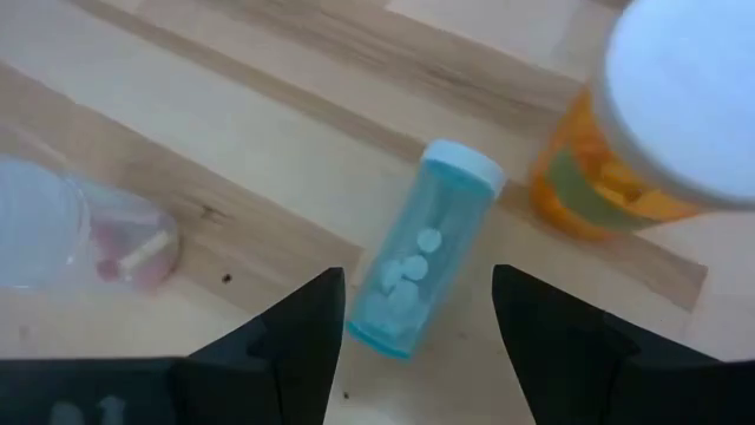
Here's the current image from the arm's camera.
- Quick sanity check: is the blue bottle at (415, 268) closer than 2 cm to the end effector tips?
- yes
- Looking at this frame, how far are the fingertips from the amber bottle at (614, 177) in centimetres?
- The gap is 5.6 cm.
